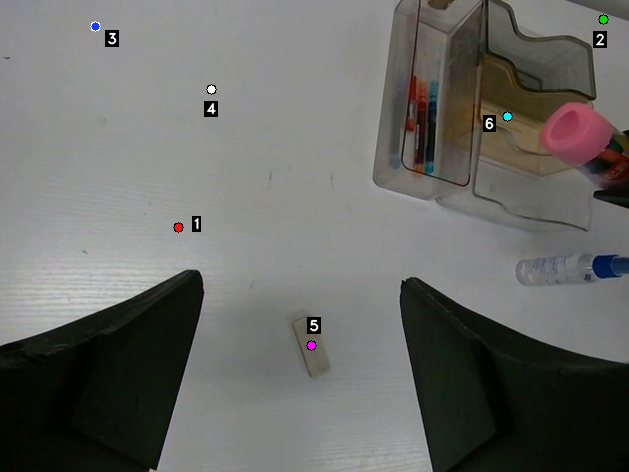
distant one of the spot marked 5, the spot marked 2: The spot marked 2
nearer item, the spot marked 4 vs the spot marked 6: The spot marked 4
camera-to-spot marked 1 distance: 34.1 centimeters
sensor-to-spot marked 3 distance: 34.4 centimeters
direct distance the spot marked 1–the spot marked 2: 68.8 centimeters
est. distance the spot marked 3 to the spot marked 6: 46.5 centimeters
